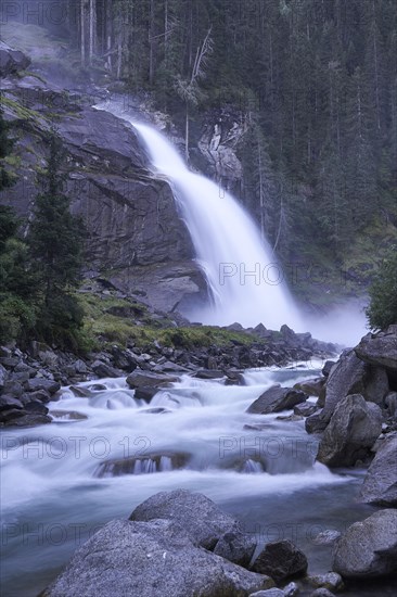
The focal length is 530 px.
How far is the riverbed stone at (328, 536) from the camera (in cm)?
706.2
